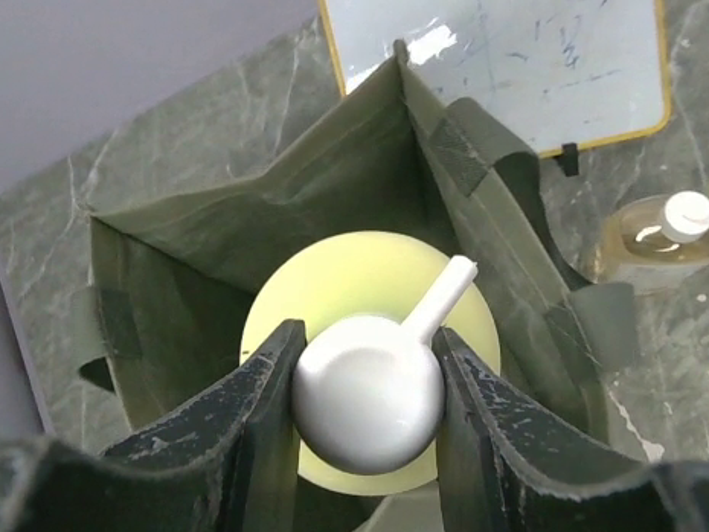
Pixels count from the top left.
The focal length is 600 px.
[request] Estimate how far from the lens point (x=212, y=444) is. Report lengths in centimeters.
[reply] 7.6cm or so.
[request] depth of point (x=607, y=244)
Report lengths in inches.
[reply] Somewhere near 17.2in.
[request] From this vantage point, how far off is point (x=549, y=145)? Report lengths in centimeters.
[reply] Estimated at 56.5cm.
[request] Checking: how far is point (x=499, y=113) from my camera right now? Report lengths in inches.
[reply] Point (x=499, y=113) sits about 22.0in away.
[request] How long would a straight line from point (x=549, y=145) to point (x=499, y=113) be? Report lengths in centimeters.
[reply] Close to 5.8cm.
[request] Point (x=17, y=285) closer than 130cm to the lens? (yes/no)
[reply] yes
